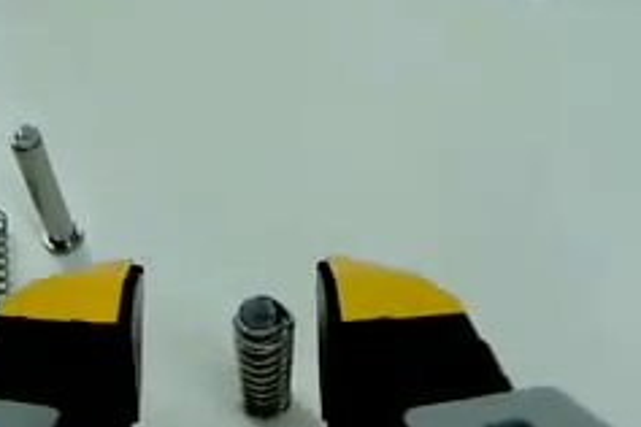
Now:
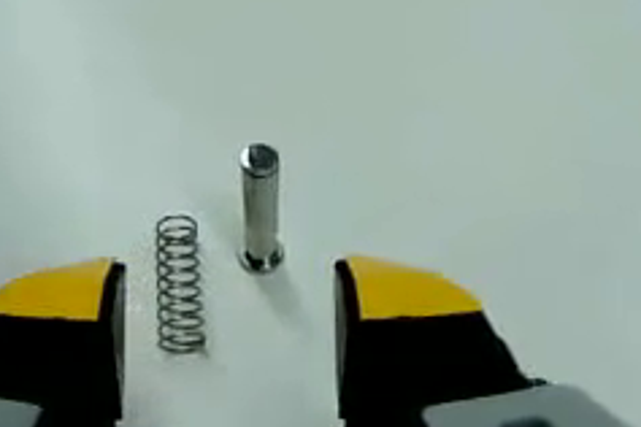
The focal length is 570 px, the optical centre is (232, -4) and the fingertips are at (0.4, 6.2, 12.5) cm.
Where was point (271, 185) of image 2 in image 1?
[40, 158]
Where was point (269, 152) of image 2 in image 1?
[32, 130]
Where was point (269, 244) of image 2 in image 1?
[66, 226]
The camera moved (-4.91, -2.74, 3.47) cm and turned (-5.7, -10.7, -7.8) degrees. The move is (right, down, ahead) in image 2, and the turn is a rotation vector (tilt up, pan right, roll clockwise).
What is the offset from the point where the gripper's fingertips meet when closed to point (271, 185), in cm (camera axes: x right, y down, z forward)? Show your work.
In image 1: (40, 158)
Lens distortion: too large to triangulate
Depth ≈ 16.6 cm
Right of the camera ≈ 1.2 cm
Down from the camera ≈ 5.7 cm
From the fingertips = (right, down, depth) - fingertips = (1.2, 5.7, 16.6) - (0.4, 6.2, 12.5) = (0.8, -0.5, 4.1) cm
Between the fingers? no
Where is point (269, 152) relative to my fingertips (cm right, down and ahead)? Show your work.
In image 1: (32, 130)
Lens distortion: too large to triangulate
Depth ≈ 16.7 cm
Right of the camera = (x - centre x) · depth / focal length = (269 - 232) · 16.7 / 570 = 1.1 cm
Down from the camera = (y - centre y) · depth / focal length = (152 - (-4)) · 16.7 / 570 = 4.6 cm
From the fingertips = (right, down, depth) - fingertips = (1.1, 4.6, 16.7) - (0.4, 6.2, 12.5) = (0.7, -1.6, 4.2) cm
Between the fingers? no
